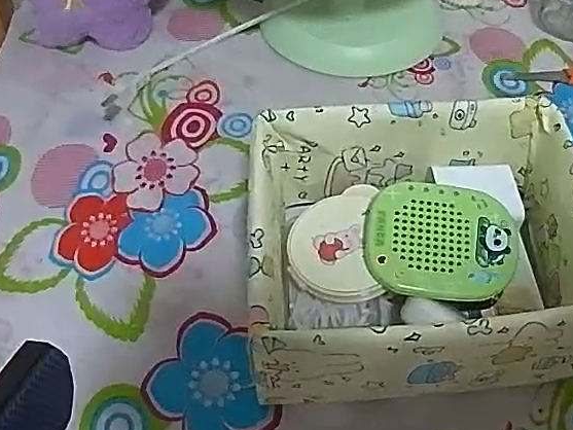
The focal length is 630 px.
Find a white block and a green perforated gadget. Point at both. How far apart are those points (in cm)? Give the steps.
White block: pixel (477, 179), depth ≈ 40.2 cm
Green perforated gadget: pixel (443, 240), depth ≈ 36.7 cm
Difference in the image plane ≈ 4.5 cm
Depth difference = 40.2 - 36.7 = 3.5 cm
Total distance = √(difference in the image plane² + depth difference²) = √(4.5² + 3.5²) = 5.7 cm
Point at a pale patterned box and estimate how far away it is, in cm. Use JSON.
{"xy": [432, 360], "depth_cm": 31.2}
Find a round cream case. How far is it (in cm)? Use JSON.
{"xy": [324, 247], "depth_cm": 37.9}
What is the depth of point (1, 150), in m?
0.48
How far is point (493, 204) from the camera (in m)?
0.38
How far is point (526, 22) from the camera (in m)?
0.61
